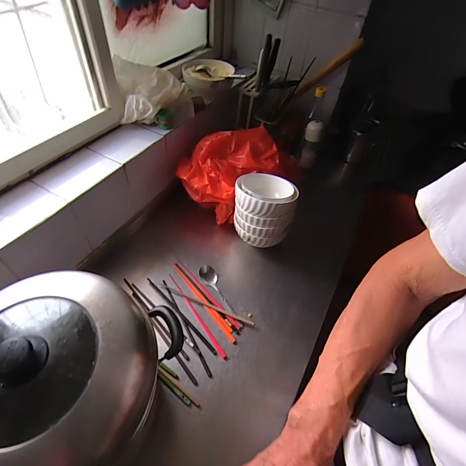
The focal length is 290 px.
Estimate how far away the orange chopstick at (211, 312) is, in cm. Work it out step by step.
Edge pixels: (175, 263), (236, 340)
Real size ≈ 22.9 cm
Size in the image = √((236 − 175)² + (340 − 263)²) = 98 px
Depth = focal length × real size / size in the image = 290 × 22.9 / 98 = 67.8 cm
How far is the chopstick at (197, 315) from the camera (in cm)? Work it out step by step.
Edge pixels: (169, 275), (226, 359)
Real size ≈ 22.9 cm
Size in the image = √((226 − 169)² + (359 − 275)²) = 102 px
Depth = focal length × real size / size in the image = 290 × 22.9 / 102 = 65.1 cm
